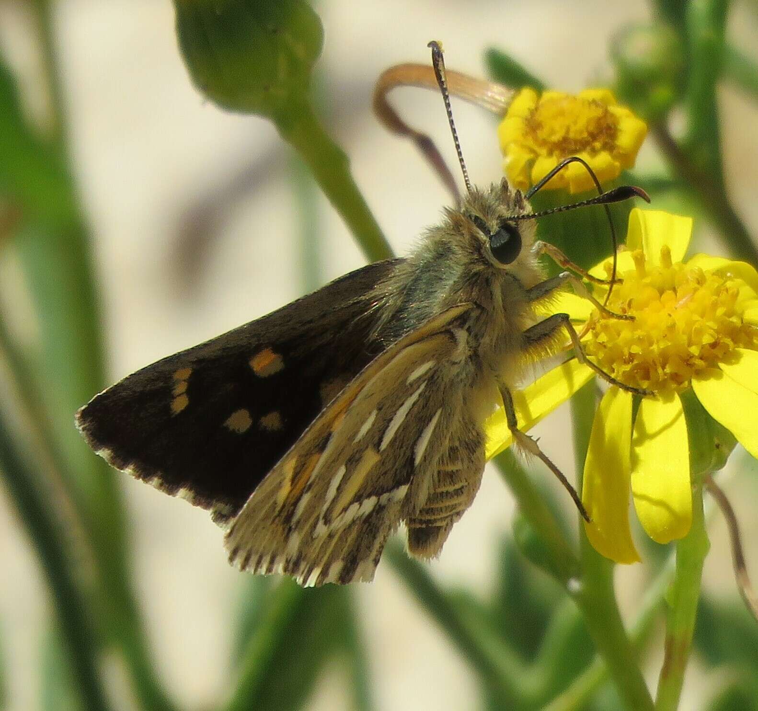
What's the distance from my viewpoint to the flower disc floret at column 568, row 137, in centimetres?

About 8.6 centimetres.

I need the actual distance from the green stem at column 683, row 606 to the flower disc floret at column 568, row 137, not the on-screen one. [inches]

About 1.0 inches.

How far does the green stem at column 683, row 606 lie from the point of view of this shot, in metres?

About 0.079 metres.

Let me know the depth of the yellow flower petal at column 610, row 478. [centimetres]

About 7.8 centimetres.

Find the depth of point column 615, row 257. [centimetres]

About 8.4 centimetres.

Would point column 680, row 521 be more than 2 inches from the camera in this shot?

Yes.

